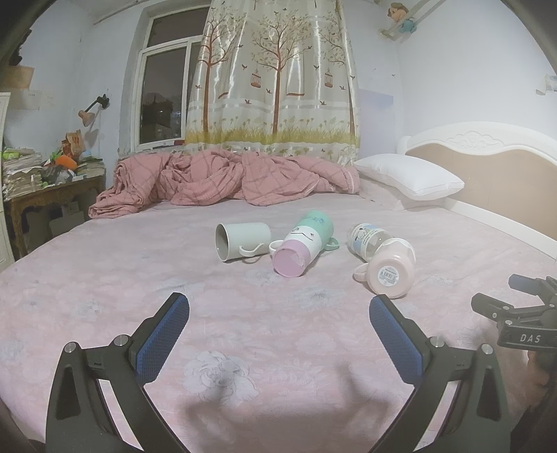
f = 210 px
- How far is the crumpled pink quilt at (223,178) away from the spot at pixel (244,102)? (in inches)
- approximately 23.5 in
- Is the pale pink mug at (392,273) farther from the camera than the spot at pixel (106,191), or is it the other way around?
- the spot at pixel (106,191)
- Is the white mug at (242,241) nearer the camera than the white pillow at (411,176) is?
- yes
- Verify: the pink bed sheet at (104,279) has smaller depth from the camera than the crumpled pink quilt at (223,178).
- yes
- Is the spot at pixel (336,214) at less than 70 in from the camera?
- yes
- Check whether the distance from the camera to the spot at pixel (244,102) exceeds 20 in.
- yes
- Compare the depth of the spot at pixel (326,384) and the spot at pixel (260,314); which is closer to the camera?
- the spot at pixel (326,384)
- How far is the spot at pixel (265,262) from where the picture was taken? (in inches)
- approximately 17.7 in
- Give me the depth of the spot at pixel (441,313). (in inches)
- approximately 9.3 in
